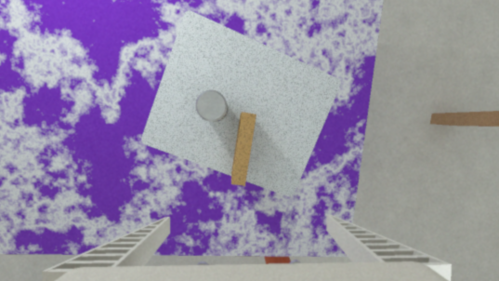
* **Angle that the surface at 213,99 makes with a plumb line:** 90°
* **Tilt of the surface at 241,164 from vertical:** 90°
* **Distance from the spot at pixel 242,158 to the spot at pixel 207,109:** 0.130 m
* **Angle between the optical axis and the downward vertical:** 7°
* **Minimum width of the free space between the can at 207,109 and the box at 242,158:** 0.033 m
